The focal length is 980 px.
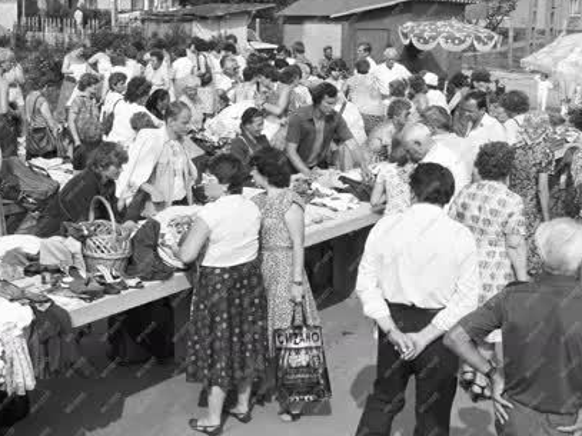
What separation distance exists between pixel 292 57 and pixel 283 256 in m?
12.3

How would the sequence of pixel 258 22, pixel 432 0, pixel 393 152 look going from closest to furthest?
pixel 393 152, pixel 432 0, pixel 258 22

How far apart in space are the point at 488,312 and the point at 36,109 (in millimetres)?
7637

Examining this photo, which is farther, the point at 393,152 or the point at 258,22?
the point at 258,22

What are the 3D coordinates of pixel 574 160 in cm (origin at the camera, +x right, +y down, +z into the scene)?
(211, -43, 732)

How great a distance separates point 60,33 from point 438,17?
15329 millimetres

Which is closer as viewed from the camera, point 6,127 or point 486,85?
point 6,127

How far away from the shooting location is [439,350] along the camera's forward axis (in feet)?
14.9

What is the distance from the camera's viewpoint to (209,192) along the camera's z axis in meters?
7.95

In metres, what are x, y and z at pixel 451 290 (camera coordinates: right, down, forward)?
(0.74, 0.33, 4.52)

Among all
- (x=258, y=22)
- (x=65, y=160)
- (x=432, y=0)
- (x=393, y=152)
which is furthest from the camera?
(x=258, y=22)

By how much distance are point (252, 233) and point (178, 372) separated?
5.46ft

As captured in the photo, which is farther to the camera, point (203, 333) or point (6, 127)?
point (6, 127)

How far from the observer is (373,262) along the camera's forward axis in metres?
4.59

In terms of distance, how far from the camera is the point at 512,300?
374 centimetres

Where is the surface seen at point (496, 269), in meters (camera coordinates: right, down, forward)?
(1.24, 0.31, 5.92)

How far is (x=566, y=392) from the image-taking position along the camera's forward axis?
144 inches

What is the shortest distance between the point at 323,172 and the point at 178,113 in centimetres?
227

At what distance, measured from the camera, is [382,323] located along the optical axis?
4.51 meters

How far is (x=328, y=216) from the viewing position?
757cm

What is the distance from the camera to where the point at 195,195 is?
26.1 ft

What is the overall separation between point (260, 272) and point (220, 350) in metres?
0.50

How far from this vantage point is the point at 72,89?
12536 millimetres
